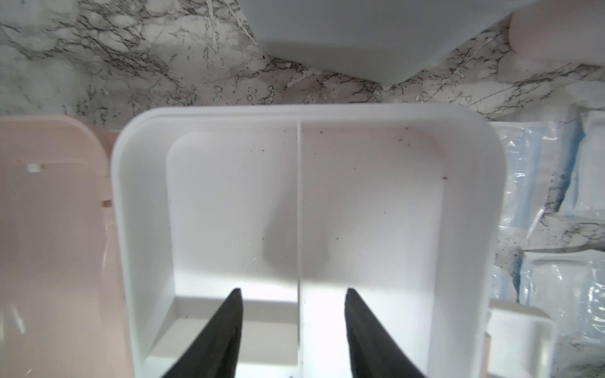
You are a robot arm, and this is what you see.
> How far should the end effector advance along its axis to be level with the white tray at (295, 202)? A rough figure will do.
Close to 4 cm.
